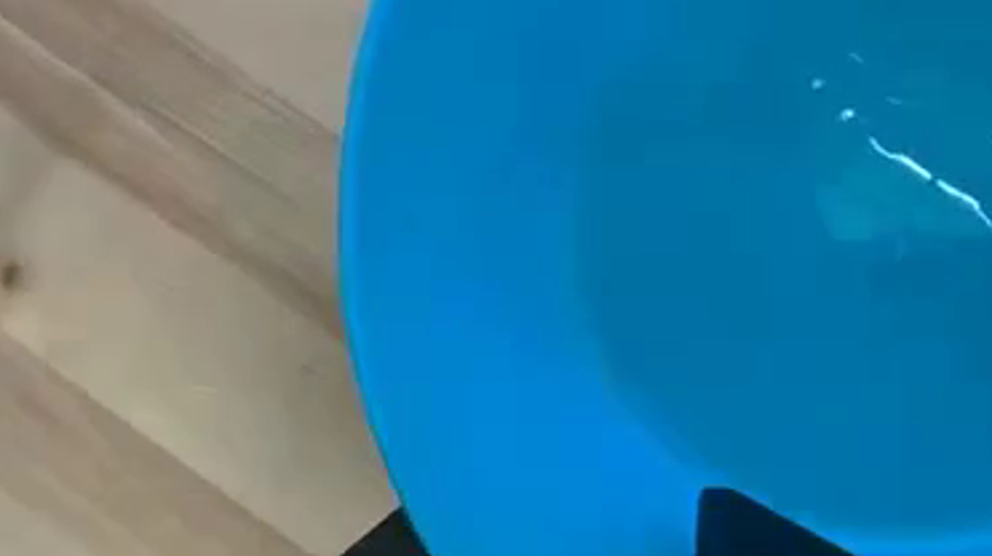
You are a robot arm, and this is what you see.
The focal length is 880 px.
**Question:** From where this photo was taken, how far away is the blue mini bowl at (867, 231)?
**Answer:** 11.6 centimeters.

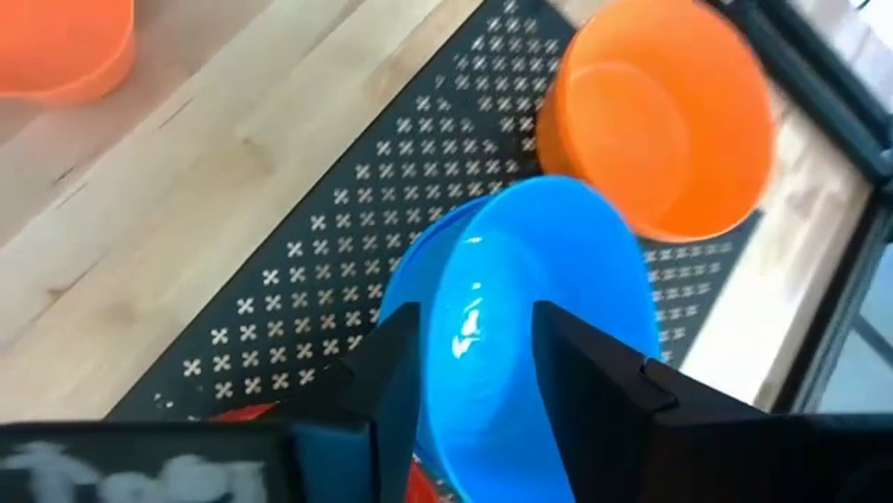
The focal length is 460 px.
**Question:** From where this photo was taken, how far away is the blue bowl at (516, 280)?
**Answer:** 20.5 centimeters.

